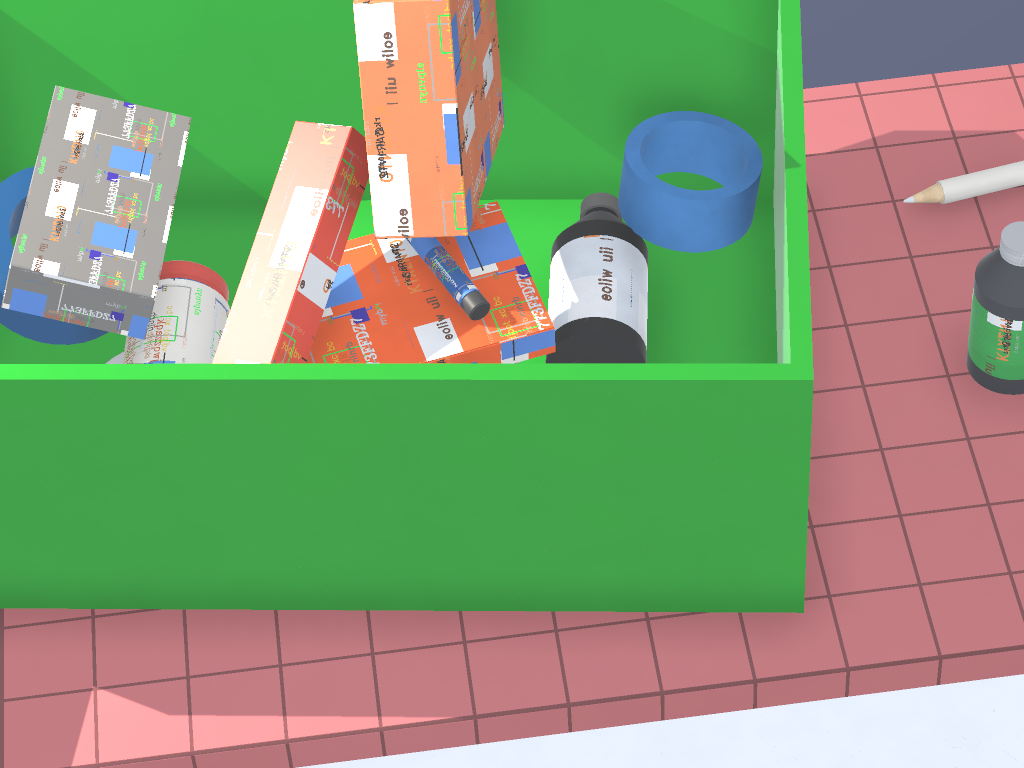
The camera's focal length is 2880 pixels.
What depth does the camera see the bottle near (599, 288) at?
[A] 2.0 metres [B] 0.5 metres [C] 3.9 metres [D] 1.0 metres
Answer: [A] 2.0 metres
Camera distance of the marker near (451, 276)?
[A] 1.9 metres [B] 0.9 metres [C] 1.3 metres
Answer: [A] 1.9 metres
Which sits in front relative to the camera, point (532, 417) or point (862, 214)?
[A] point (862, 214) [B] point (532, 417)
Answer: [B] point (532, 417)
